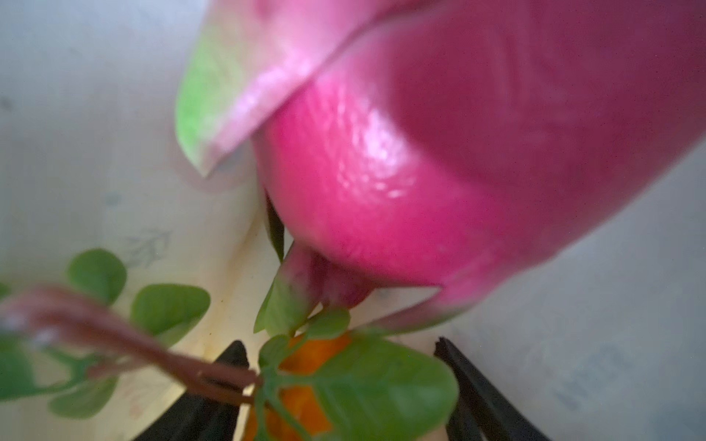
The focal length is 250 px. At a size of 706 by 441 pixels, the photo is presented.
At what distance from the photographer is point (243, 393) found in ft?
0.254

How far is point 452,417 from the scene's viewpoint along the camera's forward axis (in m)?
0.084

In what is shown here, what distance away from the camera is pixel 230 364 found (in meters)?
0.081
